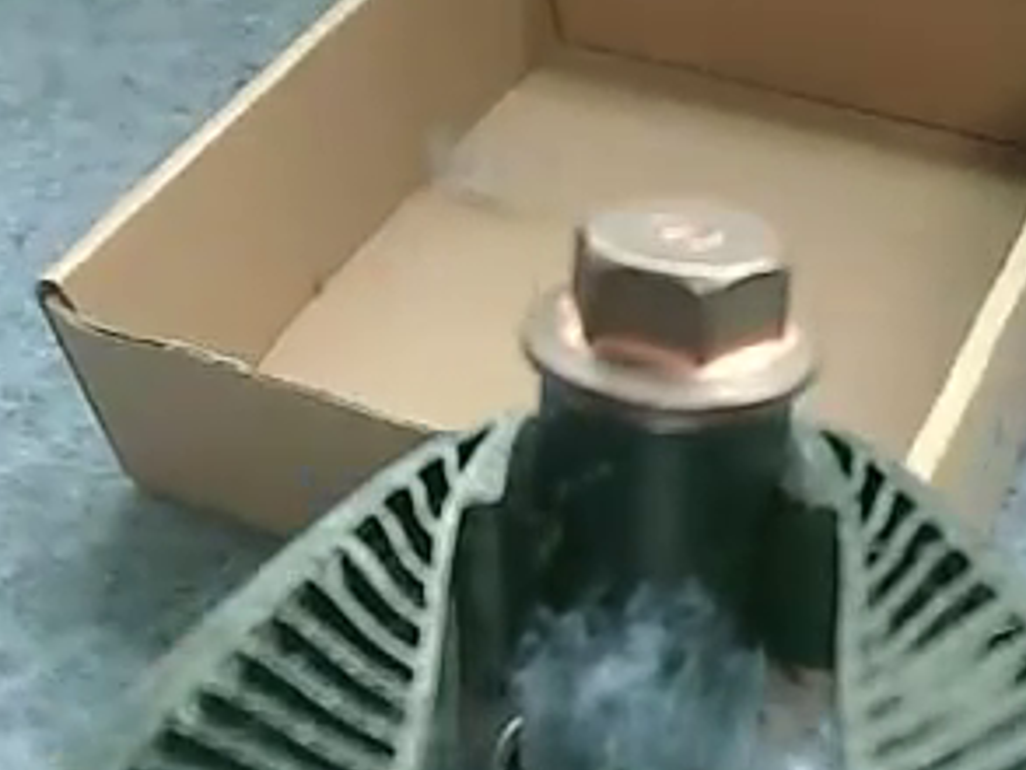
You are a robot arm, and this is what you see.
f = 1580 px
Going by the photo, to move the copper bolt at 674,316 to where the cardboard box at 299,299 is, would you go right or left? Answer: left
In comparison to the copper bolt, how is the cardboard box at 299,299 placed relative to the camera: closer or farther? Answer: farther
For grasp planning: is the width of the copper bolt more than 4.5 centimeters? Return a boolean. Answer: false
